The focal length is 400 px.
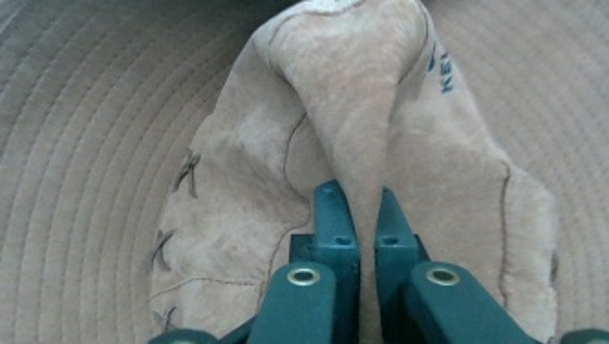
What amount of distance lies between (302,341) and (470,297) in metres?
0.030

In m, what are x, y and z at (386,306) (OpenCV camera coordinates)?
(0.017, 0.028, 0.082)

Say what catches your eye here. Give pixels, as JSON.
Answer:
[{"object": "ribbed brim", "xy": [59, 182]}]

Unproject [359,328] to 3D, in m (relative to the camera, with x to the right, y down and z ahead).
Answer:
(0.012, 0.034, 0.083)

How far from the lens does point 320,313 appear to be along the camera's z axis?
2.49 inches

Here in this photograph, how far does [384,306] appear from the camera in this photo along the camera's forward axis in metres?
0.082

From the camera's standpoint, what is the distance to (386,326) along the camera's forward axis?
0.270ft

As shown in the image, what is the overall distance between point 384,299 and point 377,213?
20mm

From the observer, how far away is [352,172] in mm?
95

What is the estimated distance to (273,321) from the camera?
0.203 ft

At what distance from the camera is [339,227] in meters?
0.089

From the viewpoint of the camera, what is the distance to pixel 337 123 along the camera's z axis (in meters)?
0.103

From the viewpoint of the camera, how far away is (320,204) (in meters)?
0.102
